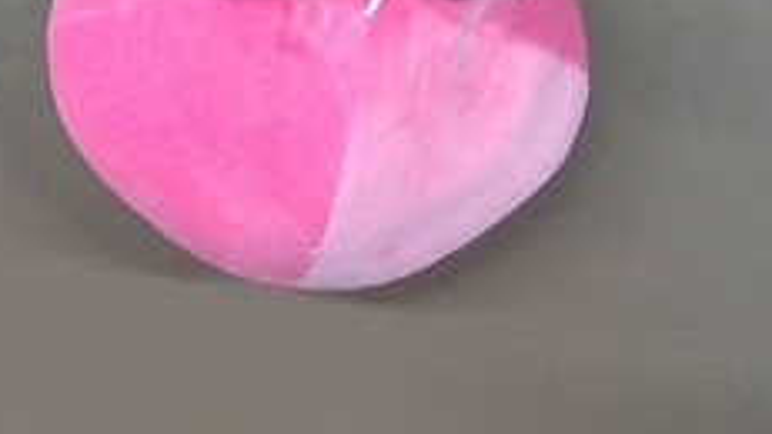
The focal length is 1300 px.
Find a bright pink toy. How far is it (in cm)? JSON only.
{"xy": [322, 38], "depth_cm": 37.3}
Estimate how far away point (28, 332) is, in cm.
54.7
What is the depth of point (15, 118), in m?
0.527
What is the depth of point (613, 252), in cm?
52.8
